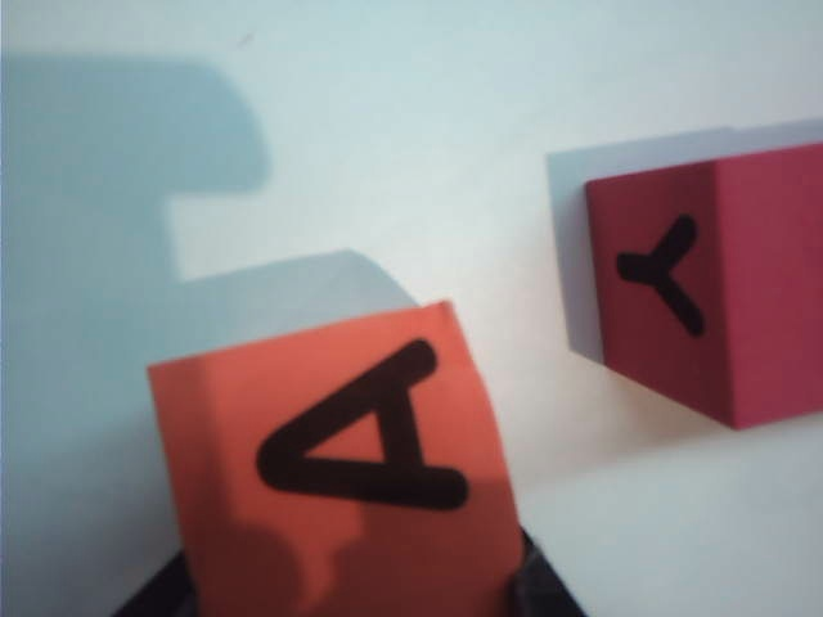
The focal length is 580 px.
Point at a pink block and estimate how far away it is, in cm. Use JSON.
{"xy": [714, 289], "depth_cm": 10.7}
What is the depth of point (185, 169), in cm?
13.3
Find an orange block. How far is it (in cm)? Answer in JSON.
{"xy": [337, 474], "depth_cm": 8.8}
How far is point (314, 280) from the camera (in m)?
0.14
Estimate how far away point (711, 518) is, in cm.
16.6
